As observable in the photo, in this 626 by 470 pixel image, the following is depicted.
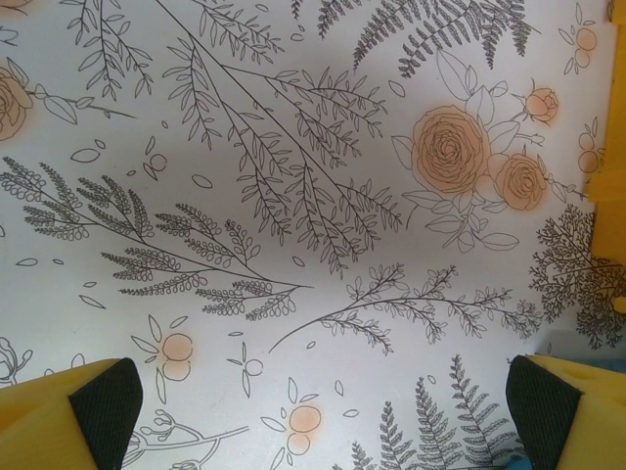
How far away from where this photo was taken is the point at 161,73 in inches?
5.41

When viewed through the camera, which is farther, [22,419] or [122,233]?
[122,233]

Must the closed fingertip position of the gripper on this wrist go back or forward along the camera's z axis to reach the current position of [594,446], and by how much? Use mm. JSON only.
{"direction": "back", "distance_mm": 28}

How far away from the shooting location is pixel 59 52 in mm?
129

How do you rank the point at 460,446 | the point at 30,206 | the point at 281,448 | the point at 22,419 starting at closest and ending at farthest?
the point at 22,419 < the point at 30,206 < the point at 281,448 < the point at 460,446

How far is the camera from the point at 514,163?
179 millimetres

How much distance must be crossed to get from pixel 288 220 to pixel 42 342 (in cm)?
9.4

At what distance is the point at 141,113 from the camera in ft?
0.445

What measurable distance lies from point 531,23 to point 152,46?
17.2 cm

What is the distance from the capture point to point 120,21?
0.439ft

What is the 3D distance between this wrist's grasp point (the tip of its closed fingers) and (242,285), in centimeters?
6.2

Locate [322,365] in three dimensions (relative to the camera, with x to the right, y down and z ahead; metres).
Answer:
(0.002, 0.053, 0.154)

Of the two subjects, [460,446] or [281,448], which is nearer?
[281,448]

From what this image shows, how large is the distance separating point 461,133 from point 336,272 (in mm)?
85

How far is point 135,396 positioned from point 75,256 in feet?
0.207

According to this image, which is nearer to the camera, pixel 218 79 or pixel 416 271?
pixel 218 79

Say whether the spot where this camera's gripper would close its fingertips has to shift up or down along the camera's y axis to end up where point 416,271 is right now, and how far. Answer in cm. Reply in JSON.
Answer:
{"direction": "up", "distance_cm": 1.9}

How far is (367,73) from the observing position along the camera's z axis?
0.520 feet

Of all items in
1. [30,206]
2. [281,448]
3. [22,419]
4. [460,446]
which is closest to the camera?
[22,419]

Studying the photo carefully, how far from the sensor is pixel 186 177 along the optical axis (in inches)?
5.50

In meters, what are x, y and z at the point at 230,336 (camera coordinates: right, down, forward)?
(-0.033, 0.038, 0.144)

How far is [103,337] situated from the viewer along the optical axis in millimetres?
132

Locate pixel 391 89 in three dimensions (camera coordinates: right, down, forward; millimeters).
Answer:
(32, -62, 162)

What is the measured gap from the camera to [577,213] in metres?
0.189

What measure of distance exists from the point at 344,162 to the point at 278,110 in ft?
0.110

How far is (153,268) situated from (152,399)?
0.154ft

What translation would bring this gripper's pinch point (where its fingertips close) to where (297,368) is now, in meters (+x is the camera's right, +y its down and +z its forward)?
(-0.009, 0.018, 0.057)
